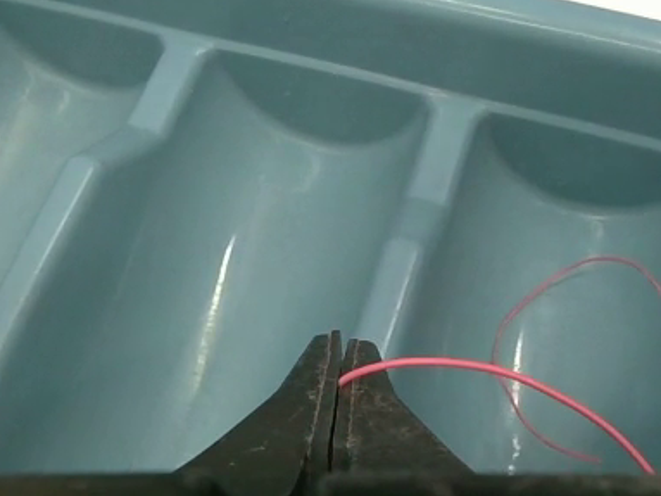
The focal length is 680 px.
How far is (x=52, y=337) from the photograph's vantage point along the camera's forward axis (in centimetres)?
24.4

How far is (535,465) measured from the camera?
0.253 m

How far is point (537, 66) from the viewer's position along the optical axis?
0.250 metres

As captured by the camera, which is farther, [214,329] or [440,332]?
[214,329]

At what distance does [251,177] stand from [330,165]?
0.121ft

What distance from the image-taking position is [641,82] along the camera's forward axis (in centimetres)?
23.9

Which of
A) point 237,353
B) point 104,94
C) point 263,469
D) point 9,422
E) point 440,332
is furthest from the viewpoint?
point 104,94

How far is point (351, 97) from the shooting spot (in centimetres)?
29.4

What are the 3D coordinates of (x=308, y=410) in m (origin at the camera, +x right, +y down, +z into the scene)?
(-0.003, 0.024, 0.100)

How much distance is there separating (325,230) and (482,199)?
0.229 ft

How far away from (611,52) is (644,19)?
0.056 feet

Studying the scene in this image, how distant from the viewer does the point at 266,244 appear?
30.3 cm

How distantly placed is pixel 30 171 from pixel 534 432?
0.251 meters

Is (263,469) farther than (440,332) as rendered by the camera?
No

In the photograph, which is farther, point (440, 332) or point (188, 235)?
point (188, 235)

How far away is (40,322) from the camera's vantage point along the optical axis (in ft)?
0.778

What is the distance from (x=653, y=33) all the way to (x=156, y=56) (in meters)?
0.206

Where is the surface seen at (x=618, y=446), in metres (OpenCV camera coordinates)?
(0.109, 0.075, 0.245)

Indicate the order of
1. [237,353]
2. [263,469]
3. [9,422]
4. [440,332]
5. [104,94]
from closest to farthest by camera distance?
[263,469], [9,422], [440,332], [237,353], [104,94]

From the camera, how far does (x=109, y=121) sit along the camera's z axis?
0.330m

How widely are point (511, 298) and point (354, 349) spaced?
0.165m

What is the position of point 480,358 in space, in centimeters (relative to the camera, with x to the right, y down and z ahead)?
(6.1, 4.5, 27.1)

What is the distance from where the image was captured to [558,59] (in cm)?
24.5
